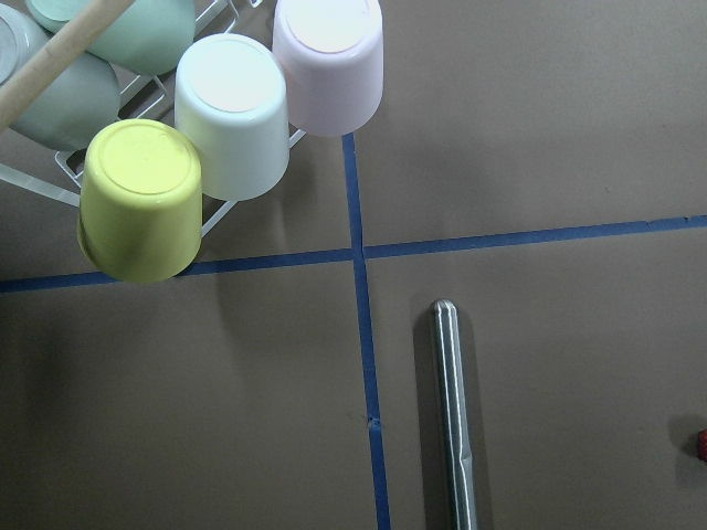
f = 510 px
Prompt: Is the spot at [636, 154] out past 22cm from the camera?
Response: Yes

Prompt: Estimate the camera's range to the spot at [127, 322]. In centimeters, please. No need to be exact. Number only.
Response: 41

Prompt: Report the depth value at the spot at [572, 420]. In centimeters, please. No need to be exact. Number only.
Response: 40

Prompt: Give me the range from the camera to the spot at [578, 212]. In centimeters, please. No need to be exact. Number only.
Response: 41

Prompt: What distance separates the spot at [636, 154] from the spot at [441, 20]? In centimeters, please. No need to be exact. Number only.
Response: 19

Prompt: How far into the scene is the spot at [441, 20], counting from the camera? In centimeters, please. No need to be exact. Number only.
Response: 43

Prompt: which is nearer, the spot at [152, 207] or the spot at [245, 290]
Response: spot at [152, 207]

